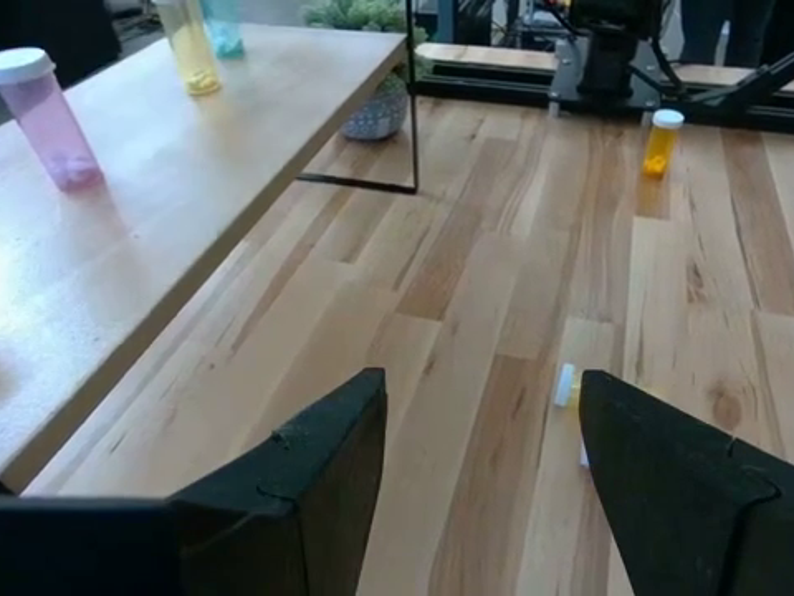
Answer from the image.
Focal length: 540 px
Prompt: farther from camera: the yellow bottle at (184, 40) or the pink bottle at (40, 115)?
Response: the yellow bottle

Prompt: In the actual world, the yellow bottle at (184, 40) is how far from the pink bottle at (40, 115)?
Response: 110 millimetres

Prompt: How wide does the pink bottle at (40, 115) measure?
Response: 25 millimetres

